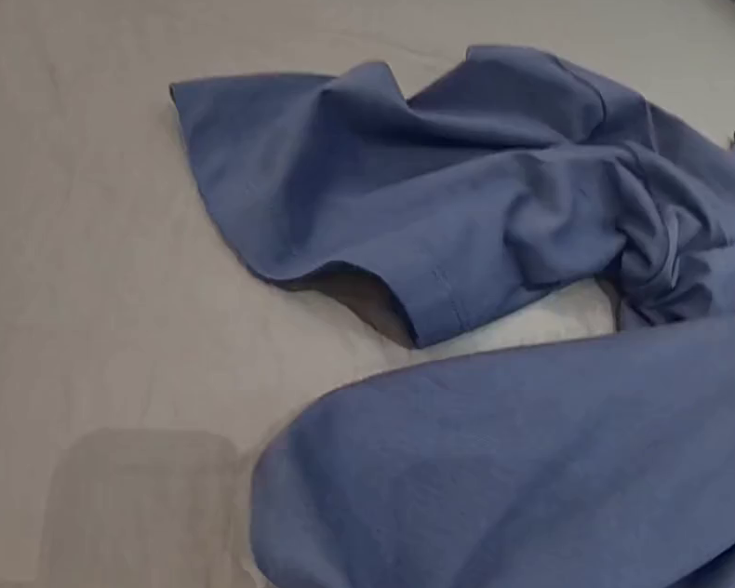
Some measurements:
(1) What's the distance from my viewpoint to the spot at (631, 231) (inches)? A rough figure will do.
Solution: approximately 9 in
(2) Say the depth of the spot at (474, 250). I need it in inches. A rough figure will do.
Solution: approximately 8 in
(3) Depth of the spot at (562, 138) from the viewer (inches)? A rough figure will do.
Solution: approximately 10 in
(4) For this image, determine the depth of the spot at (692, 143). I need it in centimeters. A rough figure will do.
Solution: approximately 27 cm
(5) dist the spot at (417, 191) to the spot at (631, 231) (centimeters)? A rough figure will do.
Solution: approximately 10 cm
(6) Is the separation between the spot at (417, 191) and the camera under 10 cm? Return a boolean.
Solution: false
